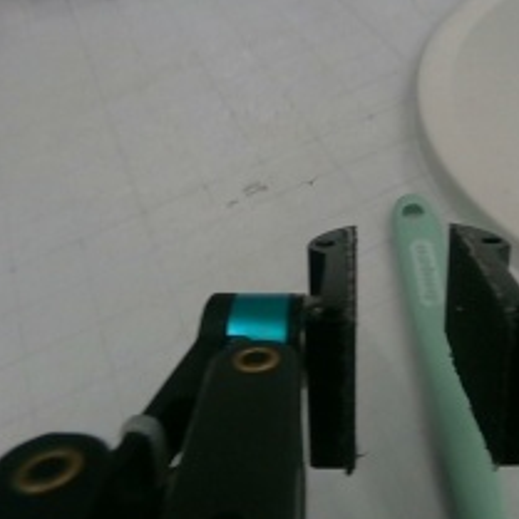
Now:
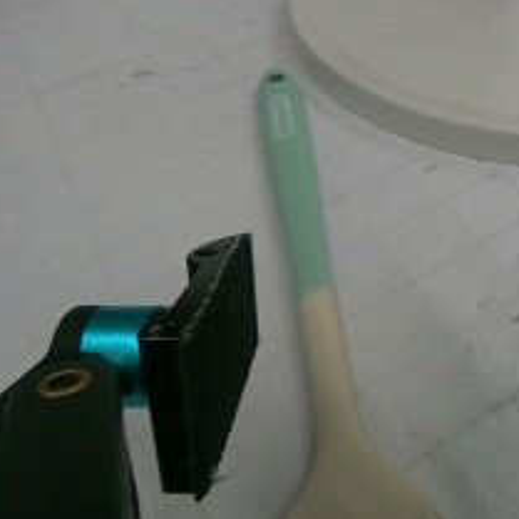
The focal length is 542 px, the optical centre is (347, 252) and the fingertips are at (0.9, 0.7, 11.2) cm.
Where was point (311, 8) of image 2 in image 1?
[447, 114]
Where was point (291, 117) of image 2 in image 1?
[438, 276]
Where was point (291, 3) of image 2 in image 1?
[421, 100]
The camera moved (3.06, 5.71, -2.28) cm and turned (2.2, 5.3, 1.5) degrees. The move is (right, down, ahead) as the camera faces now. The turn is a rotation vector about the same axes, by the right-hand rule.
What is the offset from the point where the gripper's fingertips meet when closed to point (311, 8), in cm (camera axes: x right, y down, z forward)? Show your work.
Same point in image 1: (447, 114)
Lens distortion: small
With the camera's turn undone = (447, 114) rotated by (-2.2, -5.3, -1.5) degrees = (392, 136)
Shift in y = 136 - 8 = 128 px
Pixels from centre = 136 - 252 = -116 px
Depth = (focal length × move down - pixels from centre × move ahead) / shift = (542 × 5.71 - (-116) × (-2.28)) / 128 = (3094.82 - 264.48) / 128 = 2830.34 / 128 = 22.1 cm
Right of the camera = (x - centre x) × depth / focal length = (311 - 347) × 22.1 / 542 = -1.5 cm
Down from the camera = (y - centre y) × depth / focal length = (8 - 252) × 22.1 / 542 = -9.9 cm
From the fingertips = (right, down, depth) - fingertips = (-1.5, -9.9, 22.1) - (0.9, 0.7, 11.2) = (-2.4, -10.6, 10.9) cm
Would the fingertips close on that exact spot? no
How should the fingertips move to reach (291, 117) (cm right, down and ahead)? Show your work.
Same point in image 1: (438, 276)
Lens distortion: small
With the camera's turn undone = (438, 276) rotated by (-2.2, -5.3, -1.5) degrees = (388, 295)
Shift in y = 295 - 117 = 178 px
Pixels from centre = 295 - 252 = 43 px
Depth = (focal length × move down - pixels from centre × move ahead) / shift = (542 × 5.71 - 43 × (-2.28)) / 178 = (3094.82 - (-98.04)) / 178 = 3192.86 / 178 = 17.9 cm
Right of the camera = (x - centre x) × depth / focal length = (291 - 347) × 17.9 / 542 = -1.8 cm
Down from the camera = (y - centre y) × depth / focal length = (117 - 252) × 17.9 / 542 = -4.5 cm
From the fingertips = (right, down, depth) - fingertips = (-1.8, -4.5, 17.9) - (0.9, 0.7, 11.2) = (-2.7, -5.2, 6.7) cm
Would the fingertips close on that exact spot? no
